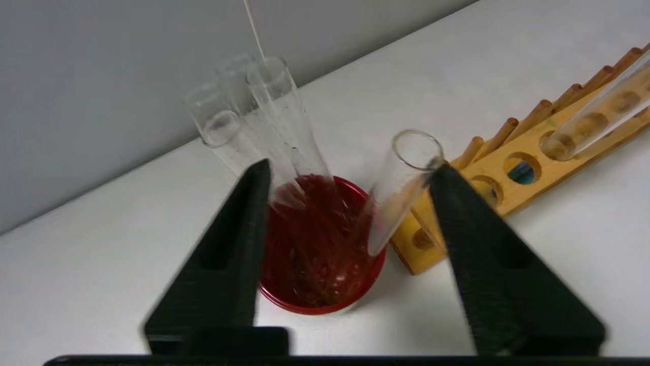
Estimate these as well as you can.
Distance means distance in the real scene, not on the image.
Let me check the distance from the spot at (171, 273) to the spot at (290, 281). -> about 130 mm
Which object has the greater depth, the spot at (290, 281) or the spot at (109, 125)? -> the spot at (109, 125)
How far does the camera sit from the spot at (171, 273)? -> about 278 mm
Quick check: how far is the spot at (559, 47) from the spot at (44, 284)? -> about 550 mm
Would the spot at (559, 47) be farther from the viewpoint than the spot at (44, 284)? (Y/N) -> Y
